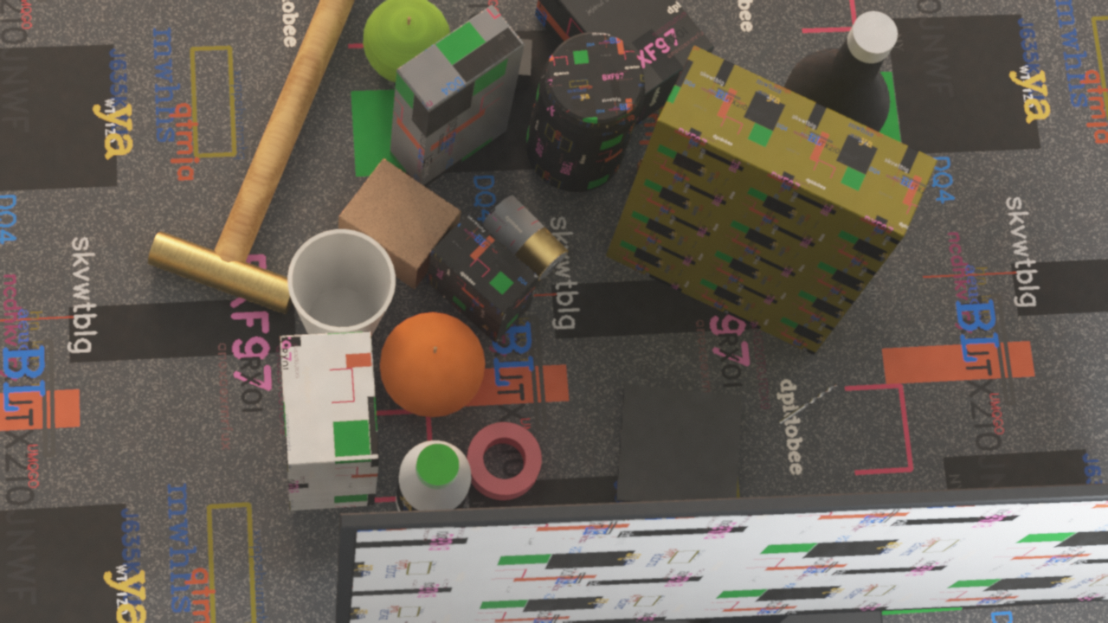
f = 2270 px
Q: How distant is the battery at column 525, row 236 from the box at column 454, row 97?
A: The estimated distance from the battery at column 525, row 236 to the box at column 454, row 97 is 0.15 m.
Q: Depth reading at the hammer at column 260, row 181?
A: The range from the camera to the hammer at column 260, row 181 is 1.73 m.
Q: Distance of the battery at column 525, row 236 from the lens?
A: From where the picture was taken, the battery at column 525, row 236 is about 1.73 m away.
